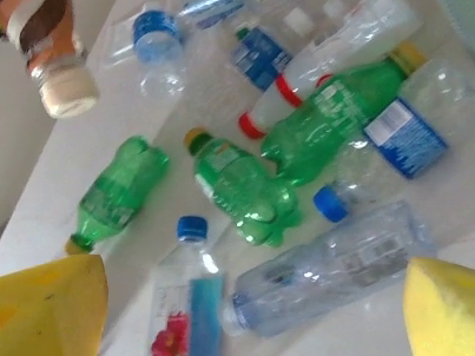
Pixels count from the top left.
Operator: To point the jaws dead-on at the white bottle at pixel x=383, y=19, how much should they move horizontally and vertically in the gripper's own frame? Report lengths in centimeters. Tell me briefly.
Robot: The gripper should go 11.3 cm right and 3.6 cm down.
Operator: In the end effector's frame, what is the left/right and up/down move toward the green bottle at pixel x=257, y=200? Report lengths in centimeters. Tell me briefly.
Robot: It's 0.4 cm right and 18.0 cm down.
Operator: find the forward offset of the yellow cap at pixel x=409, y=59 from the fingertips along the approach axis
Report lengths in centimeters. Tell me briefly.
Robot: The yellow cap at pixel x=409, y=59 is 30.2 cm ahead.
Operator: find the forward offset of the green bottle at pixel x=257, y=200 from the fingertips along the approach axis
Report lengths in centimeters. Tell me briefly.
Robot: The green bottle at pixel x=257, y=200 is 26.1 cm ahead.
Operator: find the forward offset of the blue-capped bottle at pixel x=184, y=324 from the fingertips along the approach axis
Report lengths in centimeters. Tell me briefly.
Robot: The blue-capped bottle at pixel x=184, y=324 is 19.9 cm ahead.
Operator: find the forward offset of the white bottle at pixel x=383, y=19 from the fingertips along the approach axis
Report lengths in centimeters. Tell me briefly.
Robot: The white bottle at pixel x=383, y=19 is 32.8 cm ahead.
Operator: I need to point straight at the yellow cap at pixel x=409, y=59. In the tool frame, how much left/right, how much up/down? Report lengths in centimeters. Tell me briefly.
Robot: The gripper should go 13.1 cm right and 6.3 cm down.
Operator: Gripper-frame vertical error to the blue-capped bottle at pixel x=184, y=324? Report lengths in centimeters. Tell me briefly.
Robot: 26.4 cm down relative to the gripper axis.
